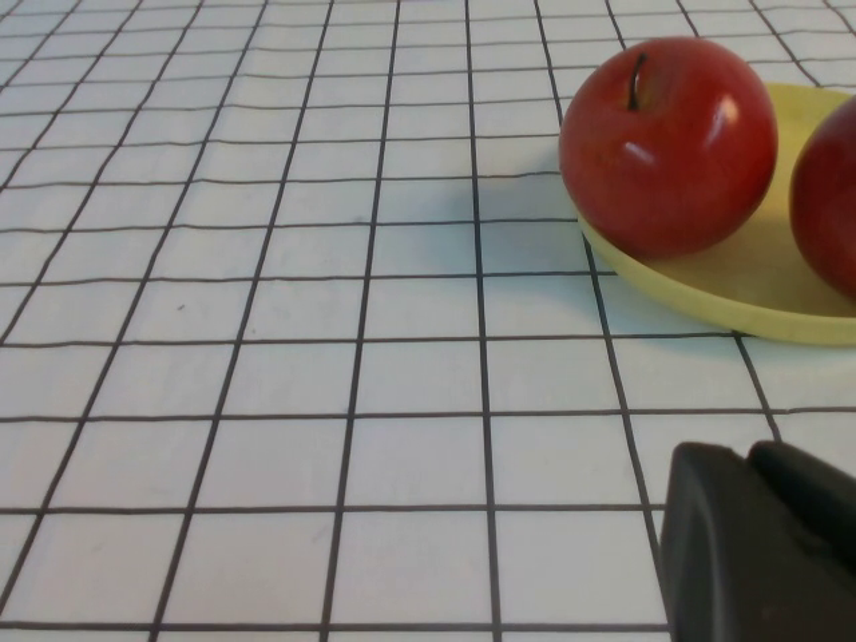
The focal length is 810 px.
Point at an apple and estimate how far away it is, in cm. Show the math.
Pixel: (670, 134)
Edge pixels: (595, 70), (744, 219)
Apparent span = sqrt((744 - 595)**2 + (219 - 70)**2) = 211 px
Physical span ~ 8.1 cm
Distance from the camera = focal length * physical span / apparent span = 810 * 8.1 / 211 = 31.1 cm
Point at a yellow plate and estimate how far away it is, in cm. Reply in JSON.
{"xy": [751, 284], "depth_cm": 32.4}
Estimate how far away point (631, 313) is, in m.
0.319
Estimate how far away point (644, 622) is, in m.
0.225
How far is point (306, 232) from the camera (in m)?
0.378
